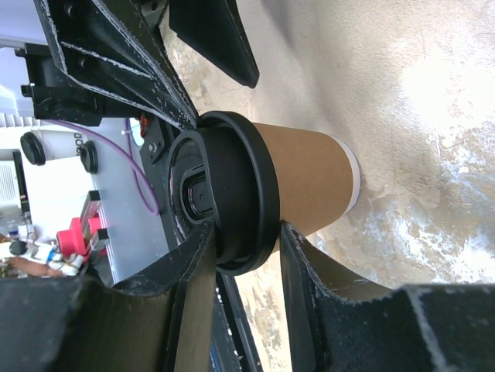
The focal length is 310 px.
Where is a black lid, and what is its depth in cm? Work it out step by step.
Pixel: (32, 146)
Endpoints: (25, 133), (41, 165)
Size in the image = √((41 - 25)² + (165 - 133)²) = 36 px
Actual size ≈ 8.6 cm
Depth = focal length · actual size / size in the image = 310 · 8.6 / 36 = 74.1 cm
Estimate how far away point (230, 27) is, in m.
0.178
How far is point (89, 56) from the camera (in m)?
0.165
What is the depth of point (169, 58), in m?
0.394
